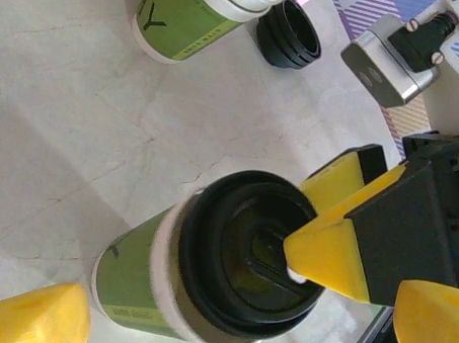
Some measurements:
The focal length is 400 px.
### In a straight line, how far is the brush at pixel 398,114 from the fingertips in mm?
not found

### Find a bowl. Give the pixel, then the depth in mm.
not visible

